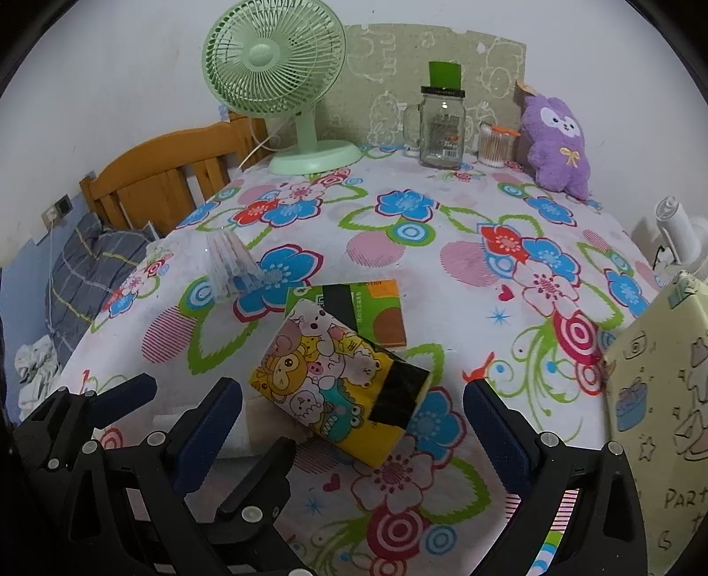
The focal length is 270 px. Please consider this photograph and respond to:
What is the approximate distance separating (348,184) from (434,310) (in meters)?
0.25

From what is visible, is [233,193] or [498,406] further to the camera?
[233,193]

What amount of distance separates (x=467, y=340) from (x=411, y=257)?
9.2cm

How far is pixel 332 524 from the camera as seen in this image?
9.9 centimetres

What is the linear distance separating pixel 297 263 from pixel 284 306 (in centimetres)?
5.1

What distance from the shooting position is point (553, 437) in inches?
2.41

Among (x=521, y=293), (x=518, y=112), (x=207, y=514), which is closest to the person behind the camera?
(x=207, y=514)

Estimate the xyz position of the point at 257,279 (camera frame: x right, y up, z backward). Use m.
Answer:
(-0.078, 0.020, -0.215)

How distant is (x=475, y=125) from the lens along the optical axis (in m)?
0.42

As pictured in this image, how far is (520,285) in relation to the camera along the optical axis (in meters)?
0.20

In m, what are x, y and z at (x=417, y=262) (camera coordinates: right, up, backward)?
(0.056, 0.035, -0.224)

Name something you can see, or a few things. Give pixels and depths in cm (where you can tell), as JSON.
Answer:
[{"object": "clear plastic sleeve", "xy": [232, 266]}, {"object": "flower-print tablecloth", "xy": [443, 231], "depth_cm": 25.6}, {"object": "green desk fan", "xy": [283, 84], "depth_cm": 27.2}, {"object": "glass jar mug", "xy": [443, 129]}, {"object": "yellow cartoon-print tissue pack", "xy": [339, 390], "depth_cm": 11.6}, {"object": "pale yellow storage bag", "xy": [659, 399]}]

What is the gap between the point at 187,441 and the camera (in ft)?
0.21

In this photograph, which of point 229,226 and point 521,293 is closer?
point 521,293

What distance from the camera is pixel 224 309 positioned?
0.667 ft

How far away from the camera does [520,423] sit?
0.07 meters

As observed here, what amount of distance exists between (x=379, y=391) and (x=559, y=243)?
10.86 inches

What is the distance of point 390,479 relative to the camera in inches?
4.48
